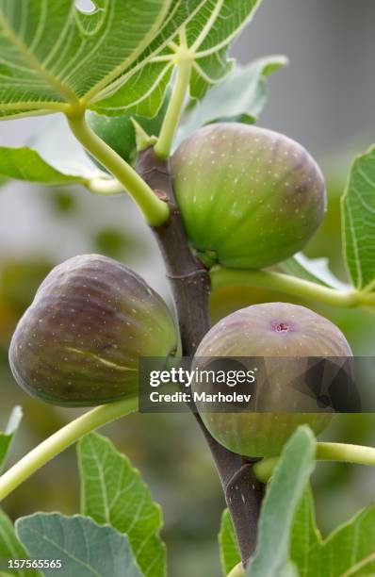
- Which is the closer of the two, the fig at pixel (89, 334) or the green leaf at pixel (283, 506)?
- The green leaf is closer.
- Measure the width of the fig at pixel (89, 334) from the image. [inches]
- Best guess: 1.8 in.
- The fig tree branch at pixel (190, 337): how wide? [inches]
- I'd put it at 0.4 in.
